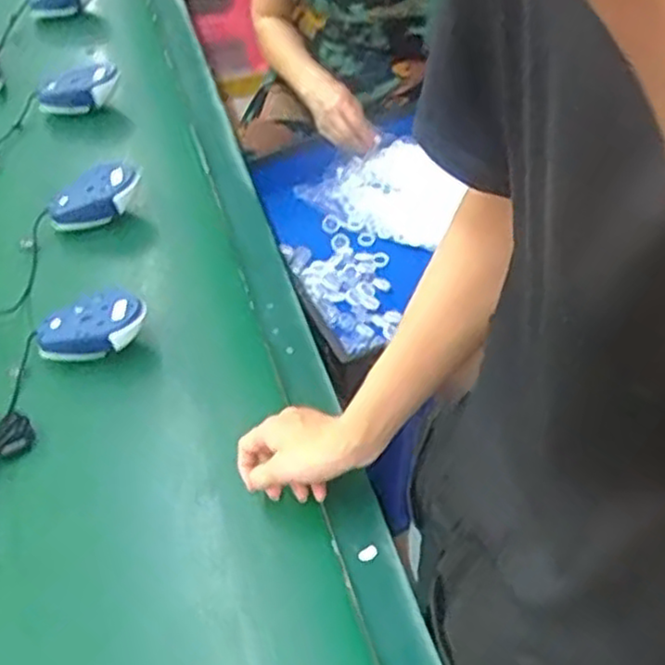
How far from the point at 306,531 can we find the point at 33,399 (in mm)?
323

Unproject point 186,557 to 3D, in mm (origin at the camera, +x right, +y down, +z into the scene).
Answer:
(-134, 207, 639)

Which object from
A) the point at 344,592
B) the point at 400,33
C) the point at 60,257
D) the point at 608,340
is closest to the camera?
the point at 608,340

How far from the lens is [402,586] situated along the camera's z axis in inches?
23.52

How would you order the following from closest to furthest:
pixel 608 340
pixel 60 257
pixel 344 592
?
1. pixel 608 340
2. pixel 344 592
3. pixel 60 257

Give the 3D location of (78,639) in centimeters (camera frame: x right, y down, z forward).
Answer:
(-22.1, 26.6, 59.5)

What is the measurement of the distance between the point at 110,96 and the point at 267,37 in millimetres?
312

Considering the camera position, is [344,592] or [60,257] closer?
[344,592]

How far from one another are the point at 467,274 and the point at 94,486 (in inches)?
16.18

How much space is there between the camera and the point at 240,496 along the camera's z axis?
0.669 meters

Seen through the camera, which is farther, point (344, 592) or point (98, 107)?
point (98, 107)

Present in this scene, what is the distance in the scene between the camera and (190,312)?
0.815 metres

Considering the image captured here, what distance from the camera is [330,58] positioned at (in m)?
1.290

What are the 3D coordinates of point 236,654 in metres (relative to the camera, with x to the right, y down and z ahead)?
(-0.082, 0.277, 0.592)

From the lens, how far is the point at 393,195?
46.96 inches

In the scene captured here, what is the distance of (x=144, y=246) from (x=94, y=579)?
16.70 inches

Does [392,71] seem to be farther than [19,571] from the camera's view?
Yes

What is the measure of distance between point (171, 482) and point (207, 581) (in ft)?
0.348

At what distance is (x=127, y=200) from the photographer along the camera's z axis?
905mm

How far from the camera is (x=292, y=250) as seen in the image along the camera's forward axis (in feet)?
3.622

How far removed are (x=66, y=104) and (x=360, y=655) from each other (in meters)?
0.830

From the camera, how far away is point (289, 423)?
0.637m

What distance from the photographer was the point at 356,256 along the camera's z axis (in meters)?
1.114
